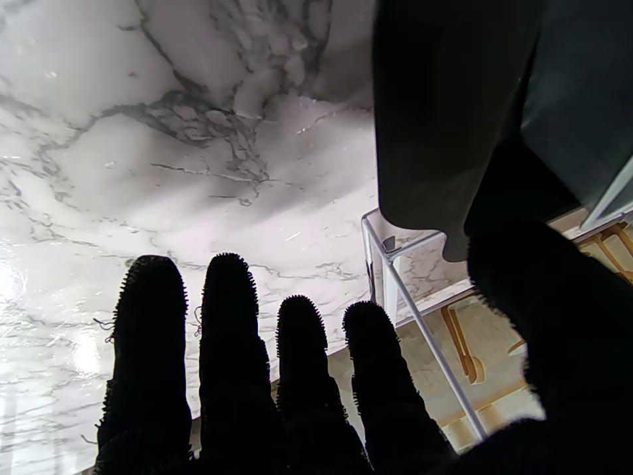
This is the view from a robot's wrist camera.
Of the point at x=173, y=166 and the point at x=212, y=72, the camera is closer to the point at x=212, y=72.
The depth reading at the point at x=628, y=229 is 75 centimeters.
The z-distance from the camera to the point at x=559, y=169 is 17 centimeters.
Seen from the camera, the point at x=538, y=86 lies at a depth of 16 centimeters.
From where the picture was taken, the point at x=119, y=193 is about 15 centimeters away.
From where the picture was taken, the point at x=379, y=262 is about 31 centimeters away.
